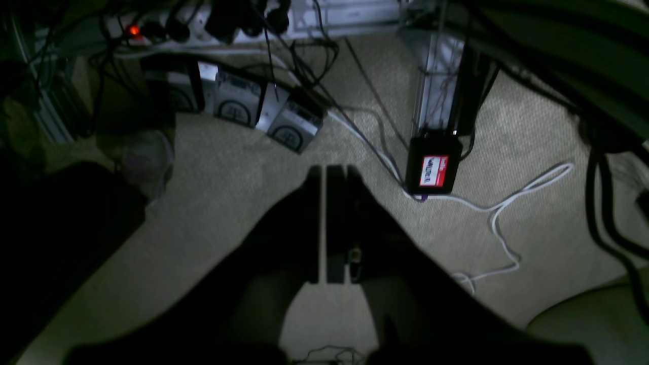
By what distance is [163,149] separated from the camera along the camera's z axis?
2.095ft

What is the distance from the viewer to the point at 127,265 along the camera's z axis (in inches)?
37.20

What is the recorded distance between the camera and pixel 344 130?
63.8 cm

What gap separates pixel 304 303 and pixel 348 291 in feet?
0.623

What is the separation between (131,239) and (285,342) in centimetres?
79.2

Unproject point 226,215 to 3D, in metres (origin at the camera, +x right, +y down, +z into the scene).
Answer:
(-0.300, 0.088, 0.798)

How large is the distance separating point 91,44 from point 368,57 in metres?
0.489

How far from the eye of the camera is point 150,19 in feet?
1.397

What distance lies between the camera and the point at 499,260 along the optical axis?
92.2cm

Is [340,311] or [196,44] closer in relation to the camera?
[196,44]

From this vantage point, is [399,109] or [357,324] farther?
[357,324]

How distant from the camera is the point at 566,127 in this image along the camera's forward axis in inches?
25.73

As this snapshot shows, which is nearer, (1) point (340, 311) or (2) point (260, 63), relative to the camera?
(2) point (260, 63)

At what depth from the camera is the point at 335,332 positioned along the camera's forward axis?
3.841 ft

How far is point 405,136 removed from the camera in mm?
644

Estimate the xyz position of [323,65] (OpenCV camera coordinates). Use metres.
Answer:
(-0.014, -0.242, 0.556)

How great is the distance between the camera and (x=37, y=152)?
2.217 feet

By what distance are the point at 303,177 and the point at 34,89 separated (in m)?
0.560

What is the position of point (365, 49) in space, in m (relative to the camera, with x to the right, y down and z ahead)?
(0.070, -0.267, 0.539)

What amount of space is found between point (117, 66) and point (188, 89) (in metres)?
0.155

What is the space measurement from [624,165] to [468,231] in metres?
0.418

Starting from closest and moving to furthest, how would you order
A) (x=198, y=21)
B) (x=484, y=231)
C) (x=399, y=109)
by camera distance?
(x=198, y=21), (x=399, y=109), (x=484, y=231)

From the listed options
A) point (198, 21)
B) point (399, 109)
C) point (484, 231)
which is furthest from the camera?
point (484, 231)
